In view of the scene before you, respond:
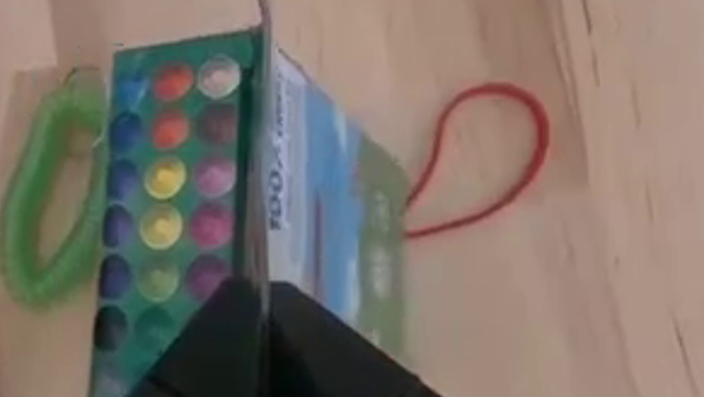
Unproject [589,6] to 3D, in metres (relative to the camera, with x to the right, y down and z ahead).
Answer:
(0.064, -0.054, 0.232)

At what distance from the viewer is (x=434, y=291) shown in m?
0.220

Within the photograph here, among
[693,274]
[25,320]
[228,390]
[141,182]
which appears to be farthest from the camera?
[693,274]

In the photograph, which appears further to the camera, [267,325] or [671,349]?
[671,349]

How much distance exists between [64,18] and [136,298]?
129 mm

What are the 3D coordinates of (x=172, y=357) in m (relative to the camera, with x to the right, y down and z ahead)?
(-0.018, 0.016, 0.078)

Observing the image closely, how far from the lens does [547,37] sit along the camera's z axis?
0.756 ft

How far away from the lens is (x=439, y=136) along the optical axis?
0.224 metres

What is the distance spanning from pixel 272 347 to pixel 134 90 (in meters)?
0.058

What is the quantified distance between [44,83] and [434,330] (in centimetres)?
12.8

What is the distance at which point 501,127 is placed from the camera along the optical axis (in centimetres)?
22.6

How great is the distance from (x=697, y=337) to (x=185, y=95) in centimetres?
16.3

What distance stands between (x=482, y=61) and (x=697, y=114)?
0.192 ft

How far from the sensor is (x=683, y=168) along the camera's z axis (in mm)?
231

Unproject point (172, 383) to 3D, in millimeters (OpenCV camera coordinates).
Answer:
(-17, 17, 72)

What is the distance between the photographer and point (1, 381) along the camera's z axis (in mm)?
205

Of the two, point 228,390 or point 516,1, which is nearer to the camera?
point 228,390

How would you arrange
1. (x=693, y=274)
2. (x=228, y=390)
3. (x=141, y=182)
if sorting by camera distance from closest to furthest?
(x=228, y=390), (x=141, y=182), (x=693, y=274)

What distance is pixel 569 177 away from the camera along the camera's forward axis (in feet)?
0.745

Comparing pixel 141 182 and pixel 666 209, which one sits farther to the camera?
pixel 666 209

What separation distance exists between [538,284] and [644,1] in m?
0.084

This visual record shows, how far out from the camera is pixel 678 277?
22.8cm

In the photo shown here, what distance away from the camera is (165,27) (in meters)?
0.219
